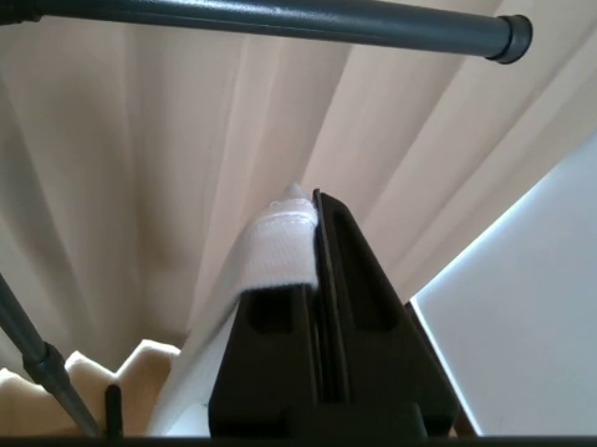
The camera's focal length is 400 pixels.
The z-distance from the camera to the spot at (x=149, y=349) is one hundred twenty-four centimetres.
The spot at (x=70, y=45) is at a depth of forty-one centimetres.
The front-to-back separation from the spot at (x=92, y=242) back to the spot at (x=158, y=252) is fourteen centimetres.
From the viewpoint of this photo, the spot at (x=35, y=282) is seventy-six centimetres away.
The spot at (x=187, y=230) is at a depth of seventy-four centimetres.
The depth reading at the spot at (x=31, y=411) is one hundred five centimetres.
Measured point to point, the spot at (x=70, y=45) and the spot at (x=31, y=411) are one hundred seven centimetres apart.
